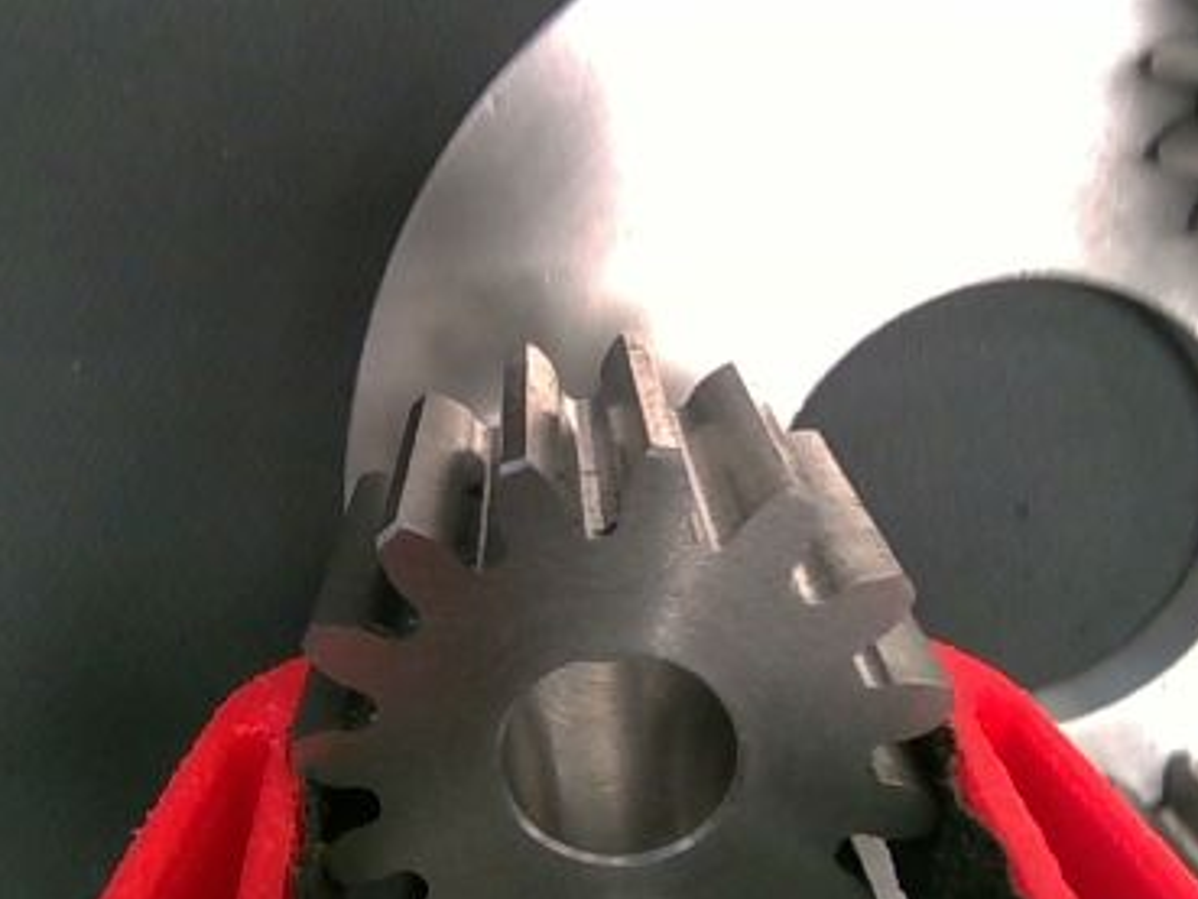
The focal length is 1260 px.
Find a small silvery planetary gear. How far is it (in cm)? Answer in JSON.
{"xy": [621, 579], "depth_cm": 7.7}
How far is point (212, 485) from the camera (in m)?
0.135
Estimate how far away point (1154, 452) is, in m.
0.133
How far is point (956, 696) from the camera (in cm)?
8.4
